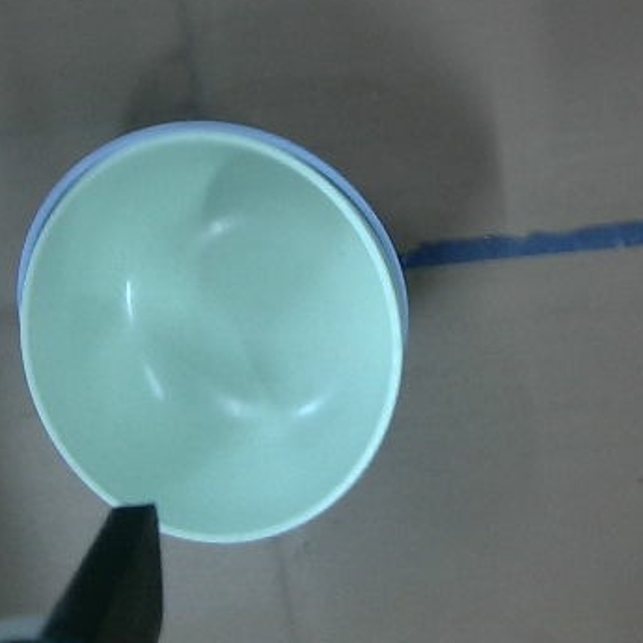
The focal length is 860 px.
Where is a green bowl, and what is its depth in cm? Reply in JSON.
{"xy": [215, 302], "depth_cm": 34.1}
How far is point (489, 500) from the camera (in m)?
0.368
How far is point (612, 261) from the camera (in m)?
0.337
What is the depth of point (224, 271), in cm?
33.7
